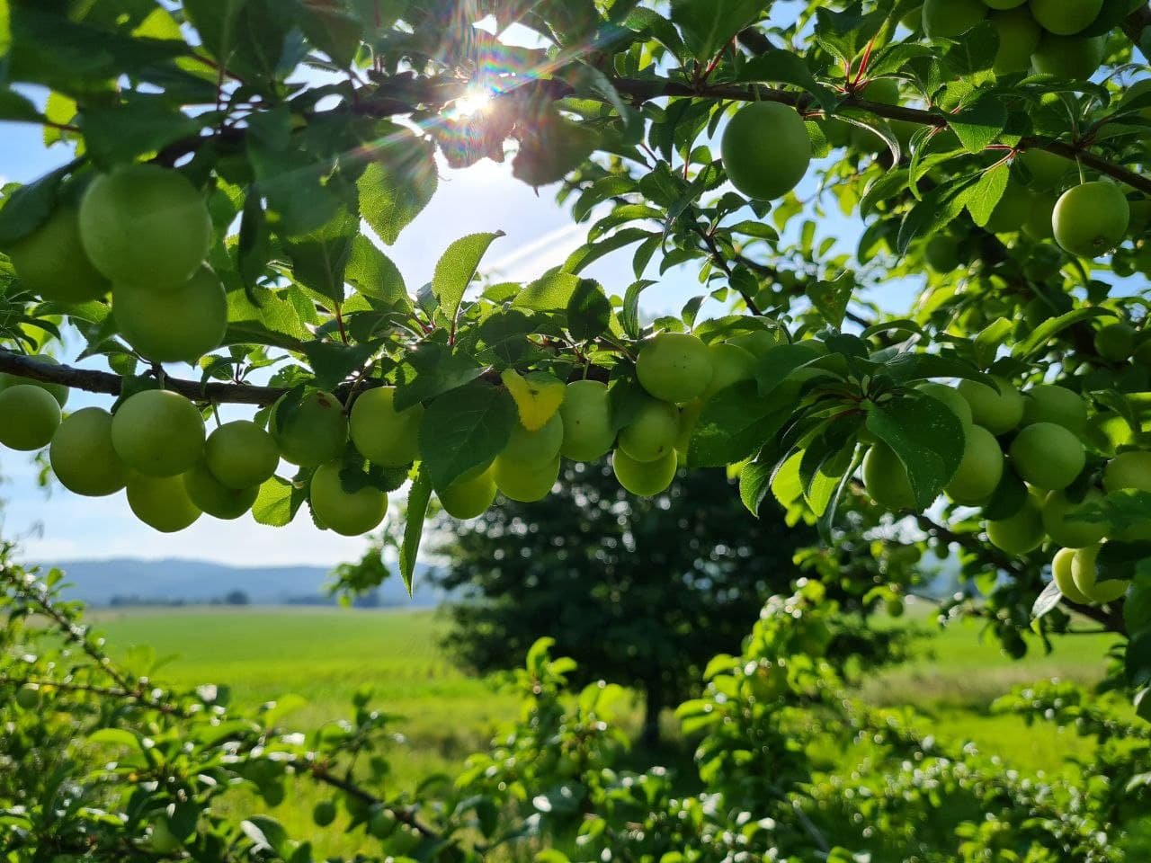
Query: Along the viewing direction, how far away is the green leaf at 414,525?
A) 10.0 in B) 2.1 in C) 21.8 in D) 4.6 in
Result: A
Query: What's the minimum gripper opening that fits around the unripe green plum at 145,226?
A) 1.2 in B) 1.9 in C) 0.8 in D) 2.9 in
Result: A
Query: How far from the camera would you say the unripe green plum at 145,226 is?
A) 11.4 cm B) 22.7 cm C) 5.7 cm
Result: B
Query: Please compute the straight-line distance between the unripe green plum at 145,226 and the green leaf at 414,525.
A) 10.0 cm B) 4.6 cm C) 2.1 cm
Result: A
